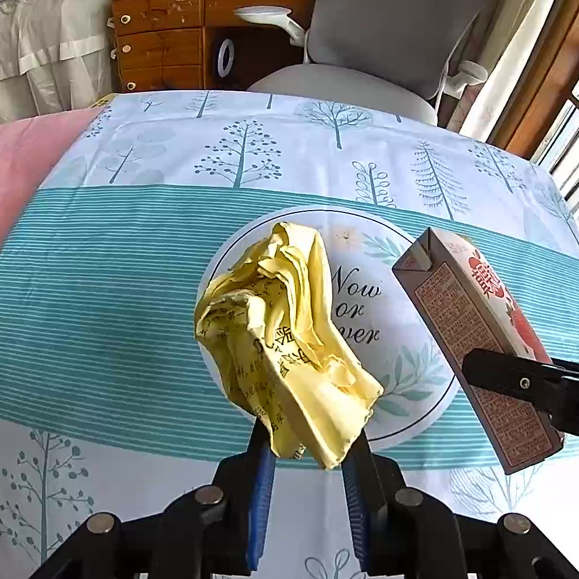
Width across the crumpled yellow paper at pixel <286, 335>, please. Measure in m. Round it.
Somewhere near 0.04 m.
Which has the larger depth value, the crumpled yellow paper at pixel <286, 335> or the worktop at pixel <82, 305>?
I think the worktop.
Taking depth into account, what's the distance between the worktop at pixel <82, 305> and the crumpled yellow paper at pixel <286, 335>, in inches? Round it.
Best guess: 8 in.
